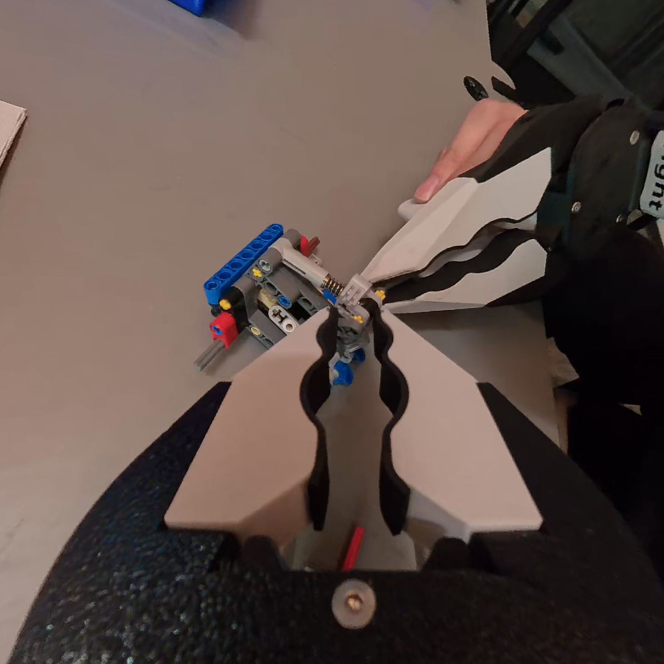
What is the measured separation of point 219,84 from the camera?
24.2 centimetres

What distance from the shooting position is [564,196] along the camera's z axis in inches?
6.88

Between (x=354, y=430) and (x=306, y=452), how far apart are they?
121mm

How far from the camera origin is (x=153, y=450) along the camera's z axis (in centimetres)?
8.0

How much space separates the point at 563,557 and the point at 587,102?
0.188m

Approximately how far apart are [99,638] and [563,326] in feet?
1.167

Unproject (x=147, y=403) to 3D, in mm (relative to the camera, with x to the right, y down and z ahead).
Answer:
(-77, 31, 159)

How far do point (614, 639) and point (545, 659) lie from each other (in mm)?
13

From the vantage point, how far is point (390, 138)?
0.297 metres

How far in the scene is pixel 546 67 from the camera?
0.870 metres

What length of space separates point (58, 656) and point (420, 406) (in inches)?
2.89

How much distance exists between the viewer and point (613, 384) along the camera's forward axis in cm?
32.8

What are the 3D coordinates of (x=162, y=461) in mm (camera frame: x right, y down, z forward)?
(-34, 27, 76)

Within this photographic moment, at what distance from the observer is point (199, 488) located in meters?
0.070

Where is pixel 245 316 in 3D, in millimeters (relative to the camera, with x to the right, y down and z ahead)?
(-38, -6, 167)

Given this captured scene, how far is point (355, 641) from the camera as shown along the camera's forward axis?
0.044 metres

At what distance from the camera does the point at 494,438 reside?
0.077m
